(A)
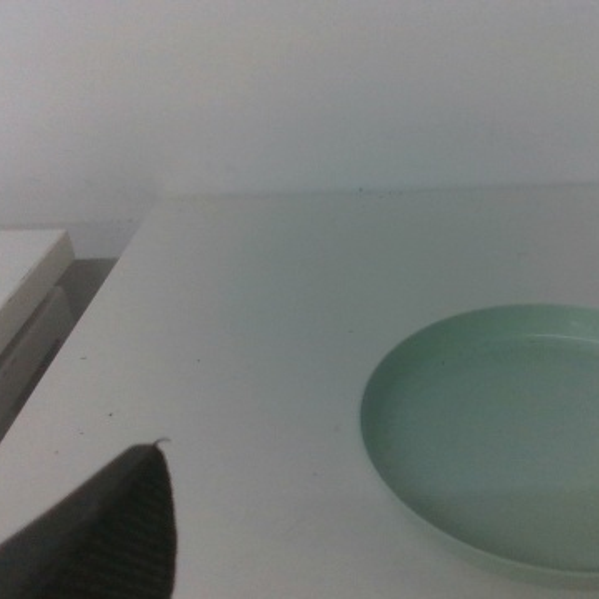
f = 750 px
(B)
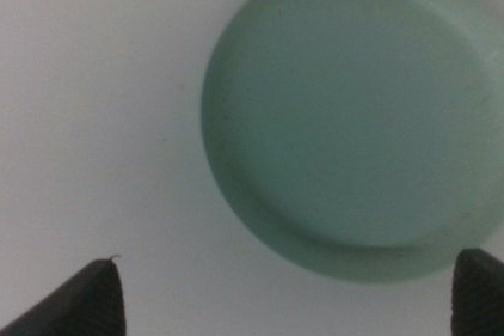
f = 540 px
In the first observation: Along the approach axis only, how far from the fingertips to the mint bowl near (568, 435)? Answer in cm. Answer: 22.1 centimeters
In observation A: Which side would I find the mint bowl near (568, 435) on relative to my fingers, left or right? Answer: right
